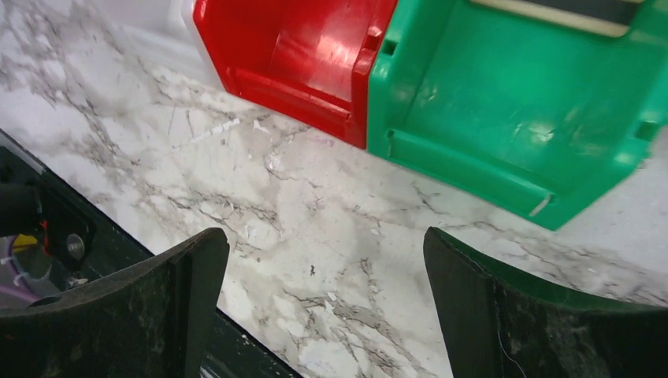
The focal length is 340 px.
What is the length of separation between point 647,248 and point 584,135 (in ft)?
0.272

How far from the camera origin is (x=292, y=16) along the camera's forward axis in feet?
0.870

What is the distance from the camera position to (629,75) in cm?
16.3

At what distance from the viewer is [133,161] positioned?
13.85 inches

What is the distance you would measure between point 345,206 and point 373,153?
0.212 ft

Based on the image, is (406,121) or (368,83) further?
(406,121)

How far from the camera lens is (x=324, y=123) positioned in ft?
0.738

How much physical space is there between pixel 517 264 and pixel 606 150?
104 millimetres

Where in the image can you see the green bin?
(512, 94)

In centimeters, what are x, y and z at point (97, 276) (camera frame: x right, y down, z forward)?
(-27.5, 9.9, 39.0)

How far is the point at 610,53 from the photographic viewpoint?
19.5cm

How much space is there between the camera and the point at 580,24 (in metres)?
0.191

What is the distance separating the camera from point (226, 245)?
0.149 m

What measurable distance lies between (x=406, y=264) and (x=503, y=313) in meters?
0.181

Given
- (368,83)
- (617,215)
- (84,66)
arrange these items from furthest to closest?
(84,66)
(617,215)
(368,83)

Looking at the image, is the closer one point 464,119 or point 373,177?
point 464,119

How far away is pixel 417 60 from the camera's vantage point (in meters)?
0.199

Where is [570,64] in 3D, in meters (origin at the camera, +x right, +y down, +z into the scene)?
(0.141, -0.076, 0.203)
